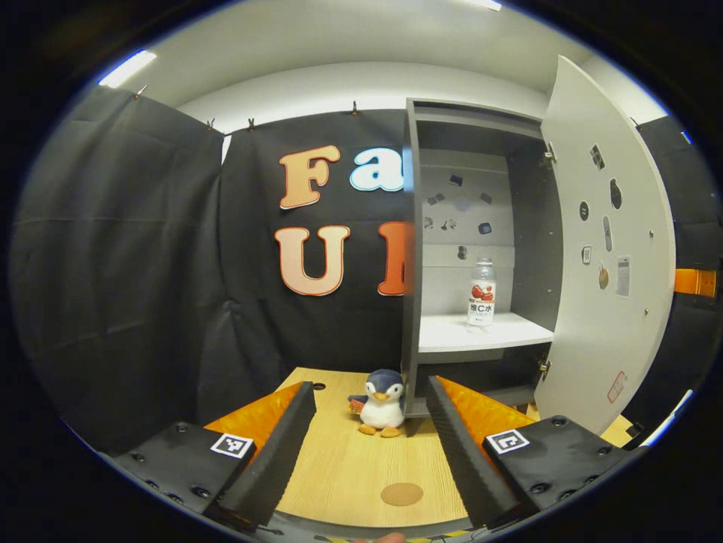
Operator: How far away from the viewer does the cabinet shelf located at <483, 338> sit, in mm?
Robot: I'd say 492 mm.
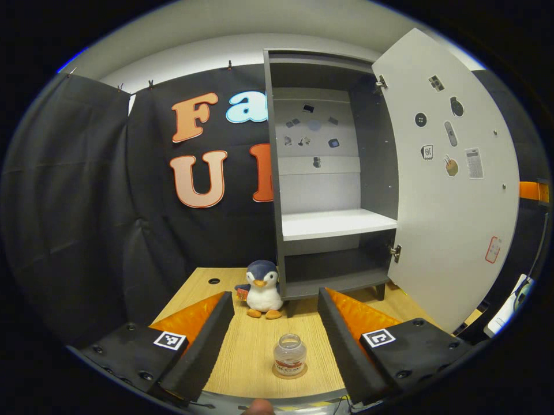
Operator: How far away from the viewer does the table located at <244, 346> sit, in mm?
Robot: I'd say 395 mm.
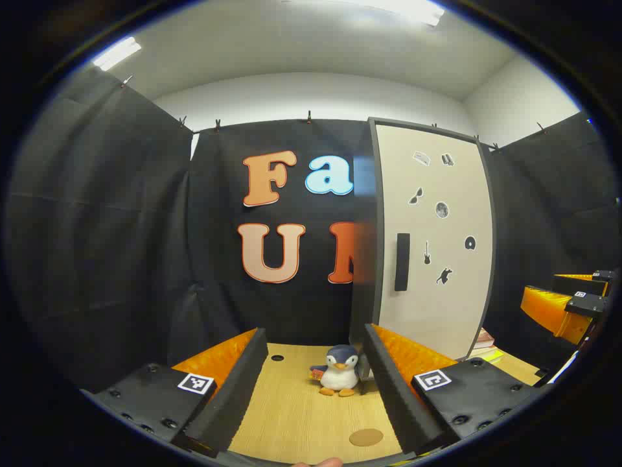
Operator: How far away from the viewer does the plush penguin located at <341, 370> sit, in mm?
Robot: I'd say 515 mm.
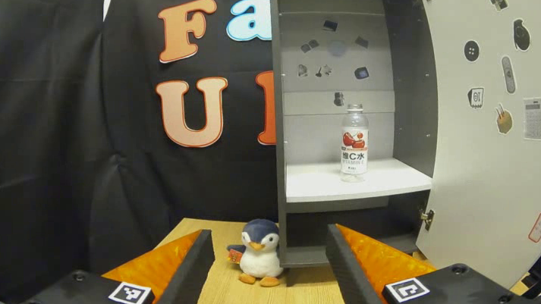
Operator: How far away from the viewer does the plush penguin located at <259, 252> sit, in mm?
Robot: I'd say 621 mm.
